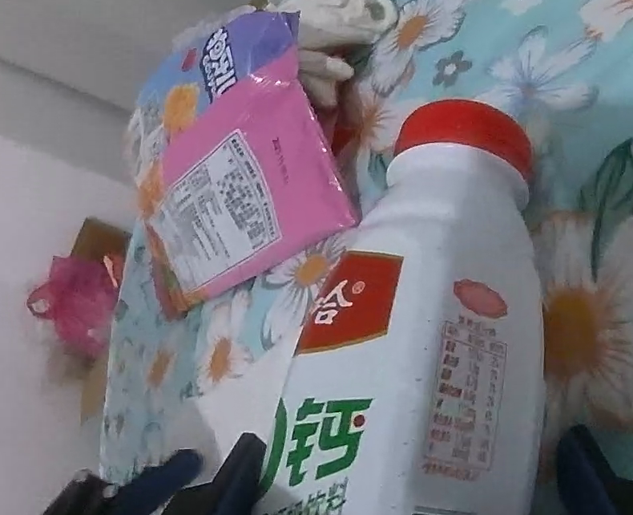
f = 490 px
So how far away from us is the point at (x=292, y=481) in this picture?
The depth is 88 millimetres.
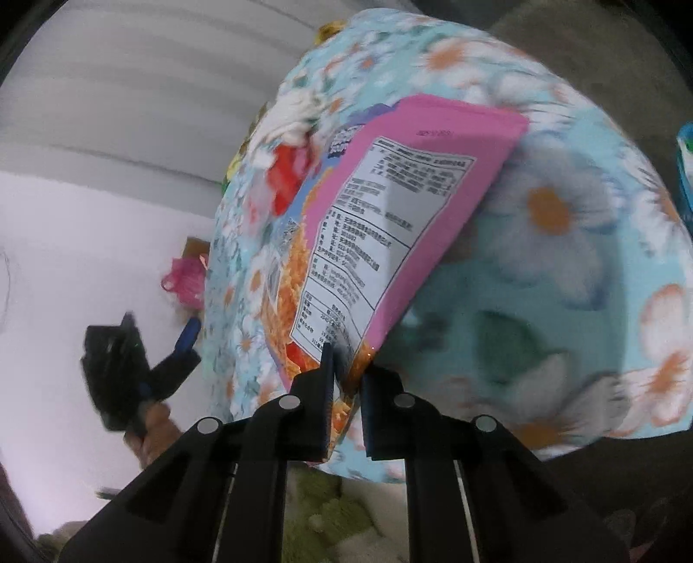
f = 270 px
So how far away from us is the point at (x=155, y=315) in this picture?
The depth is 1285 millimetres.
